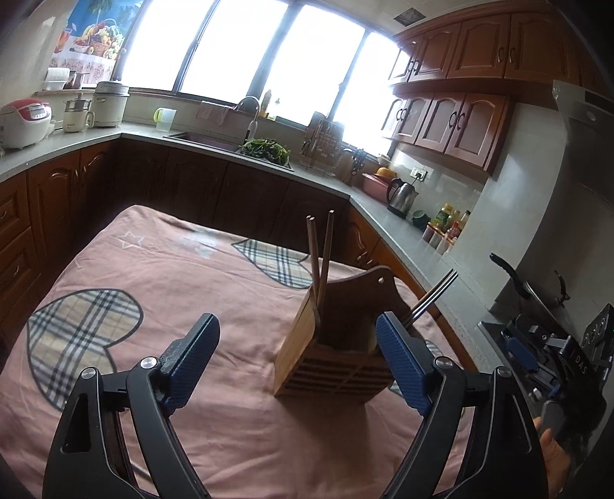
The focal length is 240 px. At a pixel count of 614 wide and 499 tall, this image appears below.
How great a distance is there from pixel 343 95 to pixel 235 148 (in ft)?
3.432

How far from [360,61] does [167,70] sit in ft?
5.408

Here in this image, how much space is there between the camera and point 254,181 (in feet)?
4.041

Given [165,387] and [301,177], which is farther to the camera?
[301,177]

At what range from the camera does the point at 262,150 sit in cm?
136.4

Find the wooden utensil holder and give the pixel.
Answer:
(338, 345)

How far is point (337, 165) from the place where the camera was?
1.625 m

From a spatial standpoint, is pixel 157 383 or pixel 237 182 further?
pixel 237 182

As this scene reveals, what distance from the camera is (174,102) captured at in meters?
1.356

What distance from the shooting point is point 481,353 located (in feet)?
1.289

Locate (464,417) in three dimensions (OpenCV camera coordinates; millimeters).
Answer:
(316, 310, 272)

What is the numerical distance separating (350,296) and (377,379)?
0.372 ft

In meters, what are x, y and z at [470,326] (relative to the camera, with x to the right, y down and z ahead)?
(0.474, 0.201, 0.489)

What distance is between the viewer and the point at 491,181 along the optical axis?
724 millimetres

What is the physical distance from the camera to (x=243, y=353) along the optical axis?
29.5cm

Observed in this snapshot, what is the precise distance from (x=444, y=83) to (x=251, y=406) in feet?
5.101

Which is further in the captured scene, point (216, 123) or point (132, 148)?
point (216, 123)

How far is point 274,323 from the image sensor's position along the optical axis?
0.365m

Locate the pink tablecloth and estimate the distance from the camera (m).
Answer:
(215, 422), 0.197 m
